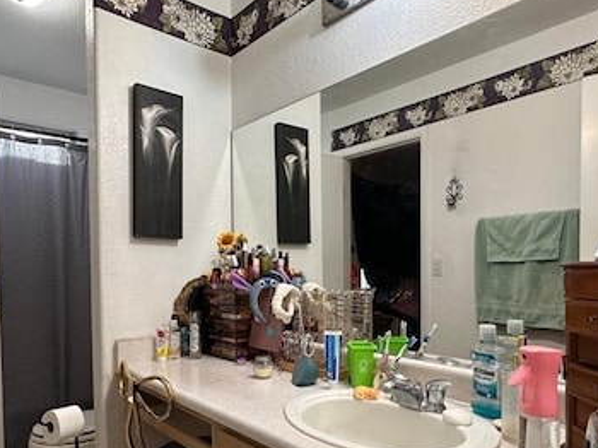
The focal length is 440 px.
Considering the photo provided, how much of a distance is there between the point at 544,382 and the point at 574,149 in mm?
655

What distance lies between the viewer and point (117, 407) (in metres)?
1.57

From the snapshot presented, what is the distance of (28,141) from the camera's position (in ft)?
7.66

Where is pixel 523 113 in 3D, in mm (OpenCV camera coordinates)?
(546, -255, 1189)

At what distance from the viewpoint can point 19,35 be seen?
2.32m

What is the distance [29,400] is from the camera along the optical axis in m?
2.13

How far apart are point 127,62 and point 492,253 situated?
4.79 ft

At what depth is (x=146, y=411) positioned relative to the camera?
128 cm

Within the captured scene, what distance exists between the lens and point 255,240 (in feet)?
6.25

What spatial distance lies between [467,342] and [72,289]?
2.12 meters

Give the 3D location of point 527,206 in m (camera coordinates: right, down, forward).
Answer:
(0.55, -0.03, 1.15)

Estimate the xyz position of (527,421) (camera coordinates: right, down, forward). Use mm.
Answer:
(335, 297, 642)

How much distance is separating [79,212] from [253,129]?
1249 mm

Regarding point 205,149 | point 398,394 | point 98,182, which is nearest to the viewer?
point 398,394

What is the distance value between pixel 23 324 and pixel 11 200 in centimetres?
65

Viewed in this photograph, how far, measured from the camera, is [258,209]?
6.30ft

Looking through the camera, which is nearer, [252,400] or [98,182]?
[252,400]

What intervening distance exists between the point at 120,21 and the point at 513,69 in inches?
53.9

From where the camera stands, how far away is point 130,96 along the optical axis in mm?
1740

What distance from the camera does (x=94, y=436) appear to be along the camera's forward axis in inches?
65.8

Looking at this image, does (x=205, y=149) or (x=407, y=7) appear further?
(x=205, y=149)

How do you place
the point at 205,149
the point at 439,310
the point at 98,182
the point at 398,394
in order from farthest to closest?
1. the point at 205,149
2. the point at 98,182
3. the point at 439,310
4. the point at 398,394
